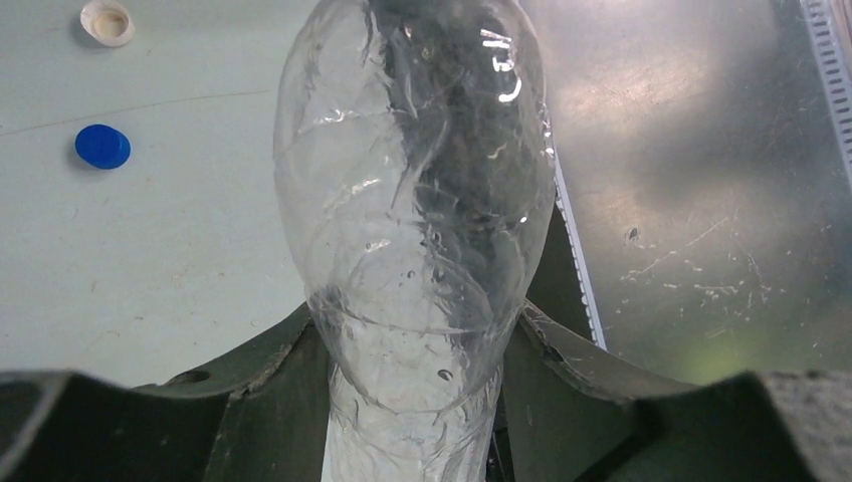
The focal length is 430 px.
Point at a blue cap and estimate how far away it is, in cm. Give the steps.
Pixel: (101, 145)
Edge pixels: (93, 166), (112, 127)
Apparent size = sqrt((112 - 93)^2 + (166 - 127)^2) = 43 px
Actual size ≈ 3.0 cm
Distance = focal length * actual size / apparent size = 430 * 3.0 / 43 = 30.0 cm
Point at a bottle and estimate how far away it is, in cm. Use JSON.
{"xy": [415, 188], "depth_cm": 7.7}
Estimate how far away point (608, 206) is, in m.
0.39
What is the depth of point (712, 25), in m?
0.44
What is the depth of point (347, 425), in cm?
11.4
